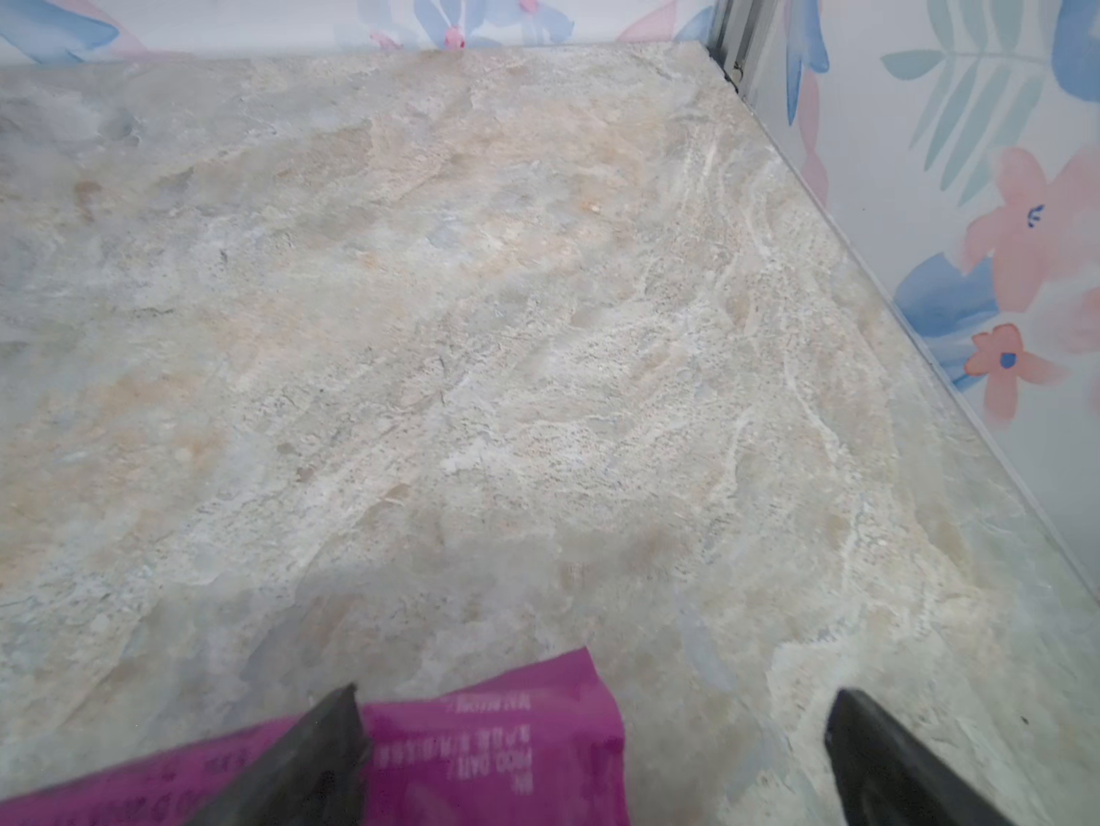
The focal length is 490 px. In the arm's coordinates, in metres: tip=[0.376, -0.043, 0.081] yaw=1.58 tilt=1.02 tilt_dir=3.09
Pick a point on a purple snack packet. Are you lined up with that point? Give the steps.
Purple snack packet: at (494, 778)
Where the gripper would land if lowered straight down: (587, 737)
Error right in the image ≈ -0.022 m
Error up in the image ≈ -0.009 m
Image right, in the arm's axes = (cos(yaw), sin(yaw)) = (cos(1.58), sin(1.58)) = (-0.009, 1.000)
Image up, in the arm's axes = (-sin(yaw), cos(yaw)) = (-1.000, -0.009)
Move = error right × image right + error up × image up = -0.022 × (-0.009, 1.000) + (-0.009) × (-1.000, -0.009) = (0.009, -0.022) m
Goal = tip + move = (0.376, -0.043) + (0.009, -0.022) = (0.385, -0.065) m
Length of the move = √(0.009² + (-0.022)²) = 0.024 m
Lined up (within 0.02 m)? 0.024 ≥ 0.02, so no
